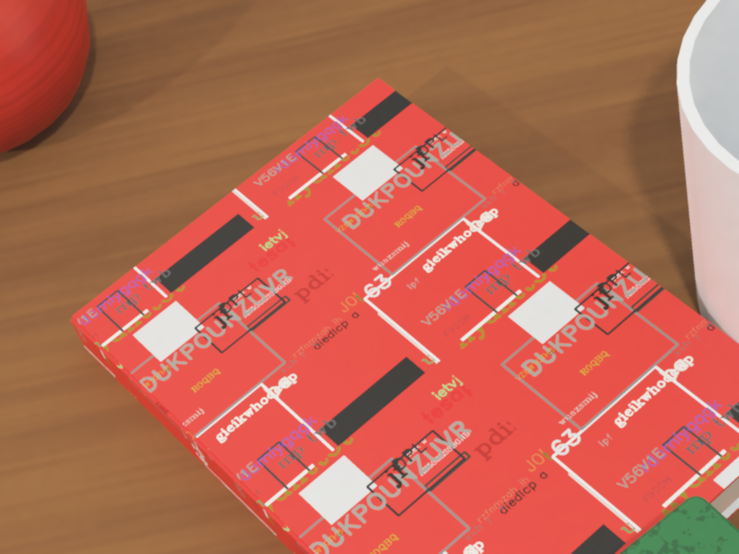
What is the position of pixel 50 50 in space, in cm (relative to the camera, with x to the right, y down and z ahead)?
(-9.8, -7.0, 60.0)

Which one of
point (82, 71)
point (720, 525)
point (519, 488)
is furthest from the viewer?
point (82, 71)

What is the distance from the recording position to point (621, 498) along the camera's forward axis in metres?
0.501

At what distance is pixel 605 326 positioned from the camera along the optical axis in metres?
0.534

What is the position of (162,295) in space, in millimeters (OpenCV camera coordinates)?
(-61, 5, 570)

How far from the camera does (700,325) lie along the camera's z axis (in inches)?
20.81

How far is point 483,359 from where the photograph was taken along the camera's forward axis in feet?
1.756

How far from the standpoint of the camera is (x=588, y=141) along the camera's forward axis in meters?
0.596

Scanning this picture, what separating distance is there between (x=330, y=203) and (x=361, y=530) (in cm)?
11.2

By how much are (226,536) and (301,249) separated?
89 millimetres

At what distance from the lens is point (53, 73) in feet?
1.982

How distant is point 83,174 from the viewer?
62.8 cm

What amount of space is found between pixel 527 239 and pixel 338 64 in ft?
0.368

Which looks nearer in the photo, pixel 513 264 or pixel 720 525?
pixel 720 525

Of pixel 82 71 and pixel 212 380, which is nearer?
pixel 212 380

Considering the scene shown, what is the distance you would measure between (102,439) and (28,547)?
0.038 meters

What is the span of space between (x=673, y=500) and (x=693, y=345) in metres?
0.048

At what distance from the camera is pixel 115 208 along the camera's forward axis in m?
0.616

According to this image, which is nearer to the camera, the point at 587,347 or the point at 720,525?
the point at 720,525

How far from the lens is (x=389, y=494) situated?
0.515 metres

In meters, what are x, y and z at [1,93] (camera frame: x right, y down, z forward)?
(-0.112, -0.056, 0.594)

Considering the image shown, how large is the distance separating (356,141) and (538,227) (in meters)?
0.067

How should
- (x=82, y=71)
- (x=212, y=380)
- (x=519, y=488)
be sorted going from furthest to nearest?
(x=82, y=71) > (x=212, y=380) > (x=519, y=488)
